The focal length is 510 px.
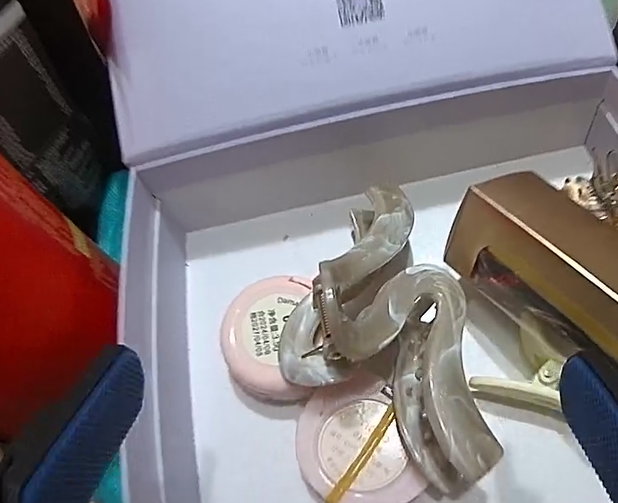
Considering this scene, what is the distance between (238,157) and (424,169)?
87 mm

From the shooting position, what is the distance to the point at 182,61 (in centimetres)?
19.5

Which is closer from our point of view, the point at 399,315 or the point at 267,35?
the point at 399,315

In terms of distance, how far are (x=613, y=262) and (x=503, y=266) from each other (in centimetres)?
4.0

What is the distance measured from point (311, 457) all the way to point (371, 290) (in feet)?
0.22

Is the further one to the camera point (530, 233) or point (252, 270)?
point (252, 270)

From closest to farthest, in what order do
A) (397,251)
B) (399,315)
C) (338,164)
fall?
(399,315)
(397,251)
(338,164)

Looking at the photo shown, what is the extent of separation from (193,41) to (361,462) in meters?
0.18

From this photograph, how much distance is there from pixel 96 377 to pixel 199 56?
0.14 metres

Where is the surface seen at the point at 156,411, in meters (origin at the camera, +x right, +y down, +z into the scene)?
(-0.058, 0.061, 0.177)

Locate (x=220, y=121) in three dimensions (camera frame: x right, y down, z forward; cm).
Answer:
(-3.6, -5.2, 19.8)

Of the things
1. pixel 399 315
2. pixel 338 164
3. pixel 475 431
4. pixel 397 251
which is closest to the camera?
pixel 475 431

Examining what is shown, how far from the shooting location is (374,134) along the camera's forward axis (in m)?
0.21

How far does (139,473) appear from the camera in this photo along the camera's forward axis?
152mm

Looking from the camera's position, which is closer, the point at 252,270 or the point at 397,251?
the point at 397,251

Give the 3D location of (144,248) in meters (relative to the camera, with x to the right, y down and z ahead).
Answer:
(-0.069, 0.000, 0.202)

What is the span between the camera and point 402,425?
164 millimetres

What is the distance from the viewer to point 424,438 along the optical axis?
16.0 cm

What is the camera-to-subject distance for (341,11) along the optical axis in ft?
0.62

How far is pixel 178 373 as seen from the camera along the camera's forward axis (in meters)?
0.20

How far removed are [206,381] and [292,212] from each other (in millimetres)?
90

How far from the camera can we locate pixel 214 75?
195mm

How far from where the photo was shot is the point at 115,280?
0.20 metres
